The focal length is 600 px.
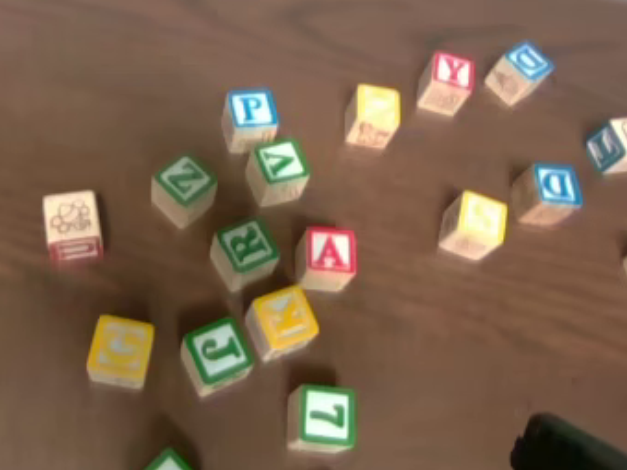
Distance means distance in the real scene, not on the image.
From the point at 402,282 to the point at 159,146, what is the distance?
185 mm

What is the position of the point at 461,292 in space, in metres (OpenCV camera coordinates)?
(0.094, 0.037, 0.408)

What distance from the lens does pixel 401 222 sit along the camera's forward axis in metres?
0.420

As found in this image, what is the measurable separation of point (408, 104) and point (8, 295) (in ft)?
1.033

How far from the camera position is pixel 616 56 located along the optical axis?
1.810 feet

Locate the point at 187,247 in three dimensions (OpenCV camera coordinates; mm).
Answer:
(-80, 8, 371)

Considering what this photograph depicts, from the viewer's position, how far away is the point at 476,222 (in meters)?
0.398

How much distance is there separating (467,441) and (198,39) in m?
0.332

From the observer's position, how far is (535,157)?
477 millimetres

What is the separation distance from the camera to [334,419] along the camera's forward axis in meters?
0.320

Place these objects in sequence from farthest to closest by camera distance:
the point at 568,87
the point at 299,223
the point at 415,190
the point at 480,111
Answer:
the point at 568,87
the point at 480,111
the point at 415,190
the point at 299,223

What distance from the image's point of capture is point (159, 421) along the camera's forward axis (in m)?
0.323

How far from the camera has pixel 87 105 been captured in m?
0.398

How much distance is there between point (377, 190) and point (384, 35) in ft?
0.482

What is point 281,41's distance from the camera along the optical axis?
1.530 feet

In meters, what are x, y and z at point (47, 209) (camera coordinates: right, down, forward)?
(-0.153, -0.015, 0.326)

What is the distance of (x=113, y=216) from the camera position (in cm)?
36.7

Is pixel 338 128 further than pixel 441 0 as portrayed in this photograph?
No

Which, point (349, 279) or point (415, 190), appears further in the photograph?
point (415, 190)

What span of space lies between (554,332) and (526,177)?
0.105m

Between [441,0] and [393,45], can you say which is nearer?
[393,45]

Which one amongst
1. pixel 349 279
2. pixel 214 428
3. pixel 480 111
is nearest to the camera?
pixel 214 428

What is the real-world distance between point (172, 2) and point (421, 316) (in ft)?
0.982
